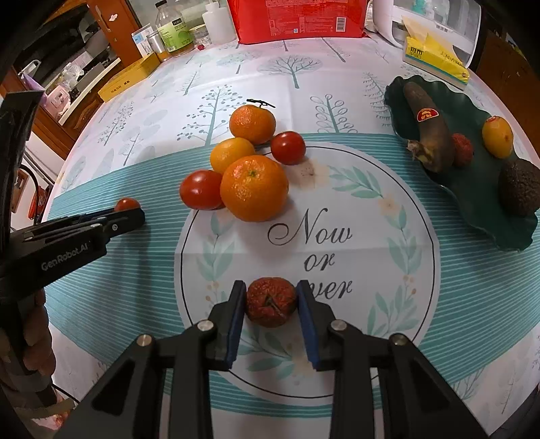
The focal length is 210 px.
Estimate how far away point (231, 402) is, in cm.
10.5
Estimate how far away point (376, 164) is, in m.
0.150
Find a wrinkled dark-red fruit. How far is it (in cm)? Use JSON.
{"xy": [271, 301], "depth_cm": 10.3}
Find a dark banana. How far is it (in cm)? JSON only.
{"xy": [429, 130], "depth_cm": 11.3}
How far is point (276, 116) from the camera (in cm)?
18.6
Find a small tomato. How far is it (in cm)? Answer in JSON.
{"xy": [287, 146], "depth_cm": 14.4}
